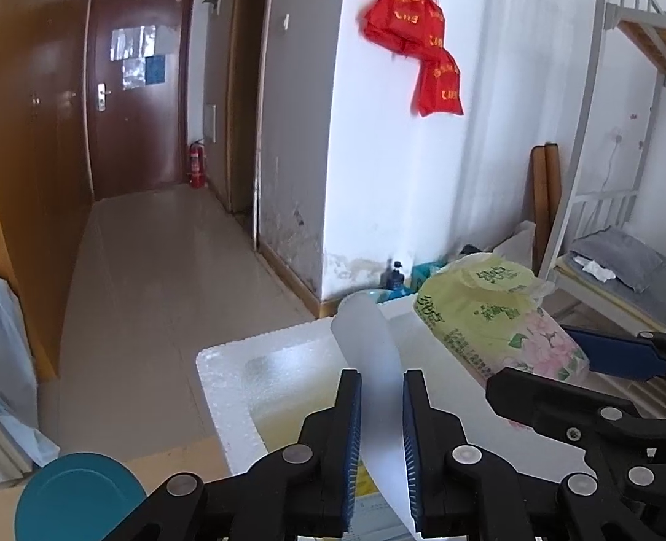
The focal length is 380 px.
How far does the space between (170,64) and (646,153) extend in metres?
3.818

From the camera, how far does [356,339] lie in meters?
0.125

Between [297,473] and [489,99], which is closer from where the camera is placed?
[297,473]

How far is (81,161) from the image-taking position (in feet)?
8.703

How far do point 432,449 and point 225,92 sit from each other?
2.930 meters

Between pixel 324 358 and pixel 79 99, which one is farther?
pixel 79 99

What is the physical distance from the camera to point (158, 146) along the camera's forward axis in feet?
10.791

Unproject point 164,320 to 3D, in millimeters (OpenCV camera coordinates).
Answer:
(-826, 235, 1699)

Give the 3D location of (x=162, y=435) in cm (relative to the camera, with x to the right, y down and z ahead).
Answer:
(-61.6, 56.3, 114.2)

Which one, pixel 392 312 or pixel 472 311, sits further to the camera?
pixel 392 312

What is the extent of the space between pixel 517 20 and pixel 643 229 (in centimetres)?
134.7

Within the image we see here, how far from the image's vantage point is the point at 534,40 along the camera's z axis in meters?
1.550

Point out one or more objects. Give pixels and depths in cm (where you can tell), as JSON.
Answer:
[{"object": "tissue pack", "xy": [492, 322], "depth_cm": 12.9}, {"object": "round teal plastic lid", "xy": [70, 513]}, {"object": "thin translucent white foam sheet", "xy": [372, 377], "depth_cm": 11.6}]

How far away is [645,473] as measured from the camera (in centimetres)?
5.8

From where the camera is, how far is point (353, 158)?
142.7 cm

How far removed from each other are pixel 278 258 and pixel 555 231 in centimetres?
140.8

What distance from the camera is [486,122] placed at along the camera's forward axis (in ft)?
5.458

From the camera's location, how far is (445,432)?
84 mm
